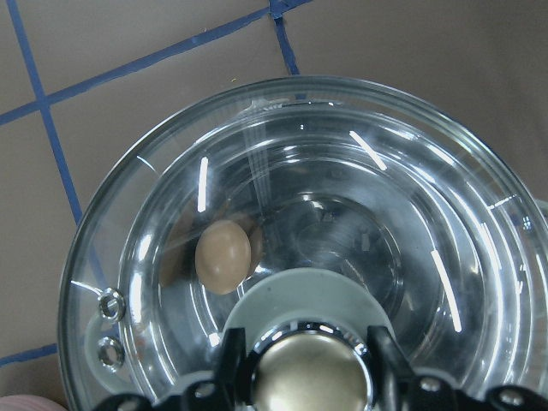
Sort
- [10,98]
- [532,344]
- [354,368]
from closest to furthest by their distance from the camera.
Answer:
[354,368], [532,344], [10,98]

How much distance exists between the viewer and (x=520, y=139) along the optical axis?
1.080ft

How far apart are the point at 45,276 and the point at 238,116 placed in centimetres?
30.4

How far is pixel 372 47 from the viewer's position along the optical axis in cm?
34.3

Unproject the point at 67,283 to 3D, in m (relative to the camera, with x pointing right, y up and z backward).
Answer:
(-0.111, -0.042, -0.212)

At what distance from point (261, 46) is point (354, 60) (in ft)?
0.28

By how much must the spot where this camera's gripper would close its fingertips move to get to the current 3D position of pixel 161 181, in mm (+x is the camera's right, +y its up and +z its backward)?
(-78, 72, -71)

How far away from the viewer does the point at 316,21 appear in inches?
13.72

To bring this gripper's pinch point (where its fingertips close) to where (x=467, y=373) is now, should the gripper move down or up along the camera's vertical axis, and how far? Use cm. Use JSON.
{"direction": "down", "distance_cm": 4.3}

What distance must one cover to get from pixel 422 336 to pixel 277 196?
0.15 meters

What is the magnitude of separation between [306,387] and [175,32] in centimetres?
33.9

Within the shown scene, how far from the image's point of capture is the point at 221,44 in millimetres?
363

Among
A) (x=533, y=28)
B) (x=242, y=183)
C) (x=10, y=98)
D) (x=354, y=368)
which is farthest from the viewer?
(x=10, y=98)

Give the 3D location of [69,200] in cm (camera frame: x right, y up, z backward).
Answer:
(-20.5, 0.5, -39.6)

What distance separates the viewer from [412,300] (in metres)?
0.30

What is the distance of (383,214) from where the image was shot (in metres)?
0.29

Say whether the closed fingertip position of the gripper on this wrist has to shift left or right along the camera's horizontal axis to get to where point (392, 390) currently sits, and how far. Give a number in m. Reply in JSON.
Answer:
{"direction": "right", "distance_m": 0.023}

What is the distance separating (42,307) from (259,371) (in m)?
0.36

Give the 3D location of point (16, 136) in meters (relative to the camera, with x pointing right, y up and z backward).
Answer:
(-0.262, 0.070, -0.400)

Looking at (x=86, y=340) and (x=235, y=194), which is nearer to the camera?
(x=86, y=340)

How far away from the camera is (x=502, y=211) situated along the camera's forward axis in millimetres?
208

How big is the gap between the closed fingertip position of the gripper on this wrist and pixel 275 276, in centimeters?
3.1

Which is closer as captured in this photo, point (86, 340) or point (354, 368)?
point (354, 368)

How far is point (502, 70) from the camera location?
32.8cm

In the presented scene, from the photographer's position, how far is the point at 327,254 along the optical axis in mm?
318

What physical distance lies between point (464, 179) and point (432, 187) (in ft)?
0.08
